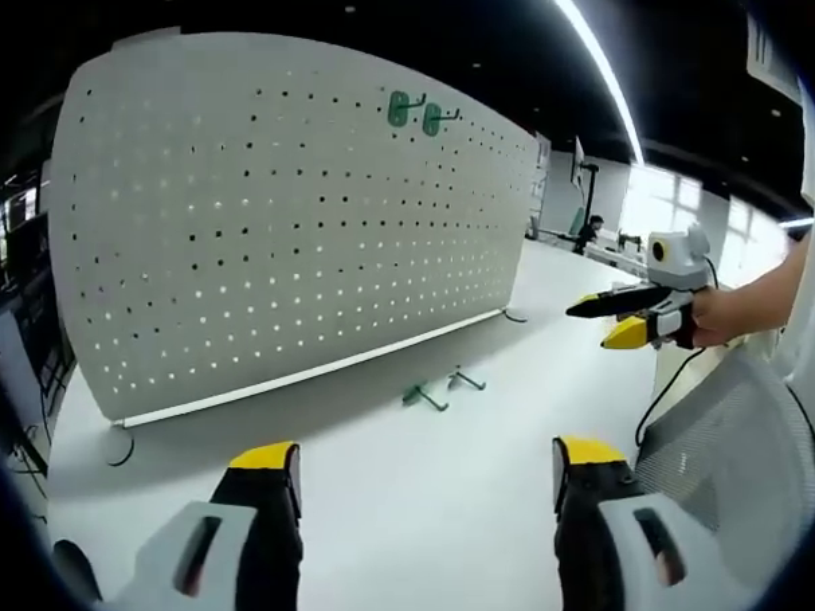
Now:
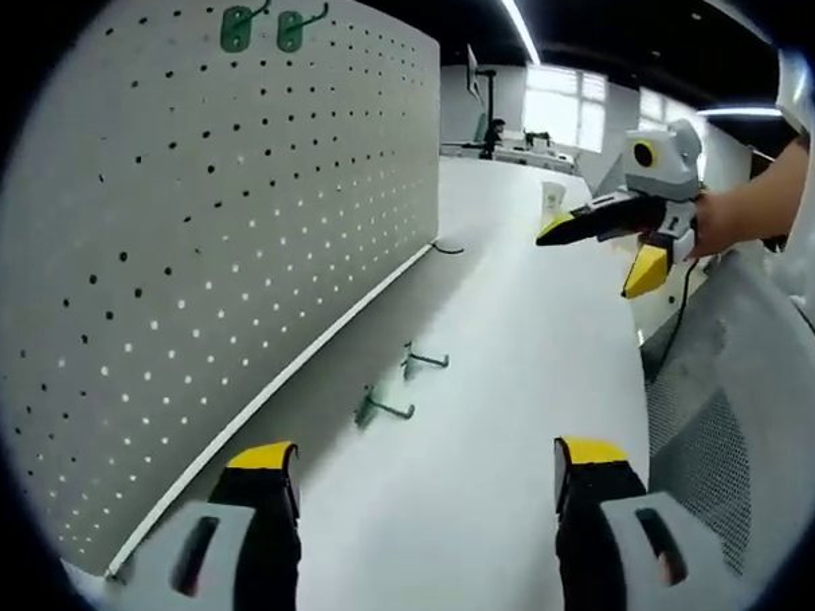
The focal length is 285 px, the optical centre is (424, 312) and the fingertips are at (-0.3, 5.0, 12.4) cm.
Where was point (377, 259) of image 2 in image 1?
[445, 307]
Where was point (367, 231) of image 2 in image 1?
[443, 282]
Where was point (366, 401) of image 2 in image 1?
[415, 389]
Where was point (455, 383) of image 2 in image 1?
[487, 402]
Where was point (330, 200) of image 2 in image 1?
[427, 249]
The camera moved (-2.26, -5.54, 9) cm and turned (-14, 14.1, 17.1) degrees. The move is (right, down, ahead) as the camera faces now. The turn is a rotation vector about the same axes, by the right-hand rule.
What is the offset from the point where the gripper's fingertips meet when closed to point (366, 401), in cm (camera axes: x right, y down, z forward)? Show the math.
Match in image 1: (415, 389)
Lens distortion: small
Without the rotation = (415, 389) rotated by (14, -14.1, -17.1) degrees = (358, 329)
Shift in y = 329 - 401 = -72 px
Pixels from centre = 329 - 312 = 17 px
Depth = (focal length · move down - pixels from centre · move ahead) / shift = (285 · (-5.54) - 17 · 9) / (-72) = (-1578.9 - 153) / (-72) = -1731.9 / (-72) = 24.1 cm
Right of the camera ≈ -5.2 cm
Down from the camera ≈ 7.9 cm
From the fingertips = (right, down, depth) - fingertips = (-5.2, 7.9, 24.1) - (-0.3, 5.0, 12.4) = (-4.9, 2.9, 11.7) cm
Between the fingers? no
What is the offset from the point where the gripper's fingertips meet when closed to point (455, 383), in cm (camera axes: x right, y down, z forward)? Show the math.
Match in image 1: (487, 402)
Lens distortion: small
Without the rotation = (487, 402) rotated by (14, -14.1, -17.1) degrees = (427, 318)
Shift in y = 318 - 383 = -65 px
Pixels from centre = 318 - 312 = 6 px
Depth = (focal length · move down - pixels from centre · move ahead) / shift = (285 · (-5.54) - 6 · 9) / (-65) = (-1578.9 - 54) / (-65) = -1632.9 / (-65) = 25.1 cm
Right of the camera ≈ 2.8 cm
Down from the camera ≈ 6.4 cm
From the fingertips = (right, down, depth) - fingertips = (2.8, 6.4, 25.1) - (-0.3, 5.0, 12.4) = (3.1, 1.4, 12.7) cm
Between the fingers? no
